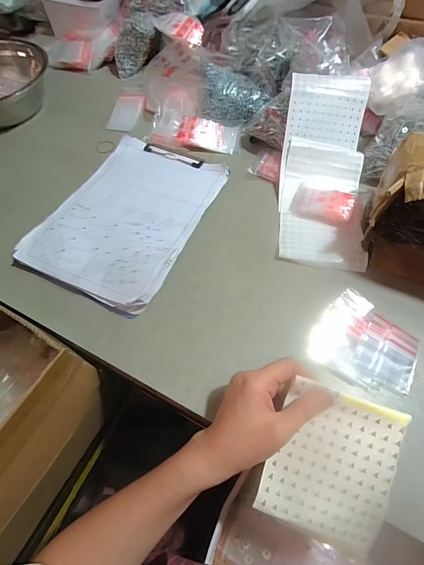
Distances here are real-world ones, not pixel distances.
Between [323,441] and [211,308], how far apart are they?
19.5 centimetres

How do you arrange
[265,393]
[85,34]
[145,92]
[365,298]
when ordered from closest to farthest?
[265,393] → [365,298] → [145,92] → [85,34]

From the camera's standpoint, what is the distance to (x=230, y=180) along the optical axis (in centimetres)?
51.5

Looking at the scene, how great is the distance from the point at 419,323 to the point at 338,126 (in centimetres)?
32.8

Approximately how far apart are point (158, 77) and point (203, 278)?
17.08 inches

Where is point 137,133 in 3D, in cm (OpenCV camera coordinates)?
(-14.7, -29.4, 59.5)

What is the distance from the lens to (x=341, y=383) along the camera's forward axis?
348 millimetres

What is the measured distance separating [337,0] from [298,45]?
10.6 centimetres

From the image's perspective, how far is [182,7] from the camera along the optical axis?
0.62 m

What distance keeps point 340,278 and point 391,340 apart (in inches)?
3.90

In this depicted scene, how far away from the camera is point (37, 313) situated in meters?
0.40

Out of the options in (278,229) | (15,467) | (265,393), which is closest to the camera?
(265,393)

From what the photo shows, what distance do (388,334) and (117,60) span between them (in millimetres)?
746

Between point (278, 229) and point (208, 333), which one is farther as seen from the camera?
point (278, 229)

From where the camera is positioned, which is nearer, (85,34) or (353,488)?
(353,488)

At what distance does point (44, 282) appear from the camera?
414 millimetres

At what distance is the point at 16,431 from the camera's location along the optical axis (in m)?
0.31

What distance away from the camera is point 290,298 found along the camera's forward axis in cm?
40.3

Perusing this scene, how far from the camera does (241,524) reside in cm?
39.2

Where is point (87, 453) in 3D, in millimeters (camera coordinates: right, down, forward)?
(-210, 288, 506)

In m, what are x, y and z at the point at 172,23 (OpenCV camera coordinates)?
(-0.079, -0.514, 0.597)

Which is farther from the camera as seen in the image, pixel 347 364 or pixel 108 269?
pixel 108 269

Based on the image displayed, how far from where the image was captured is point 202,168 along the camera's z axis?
0.51 metres
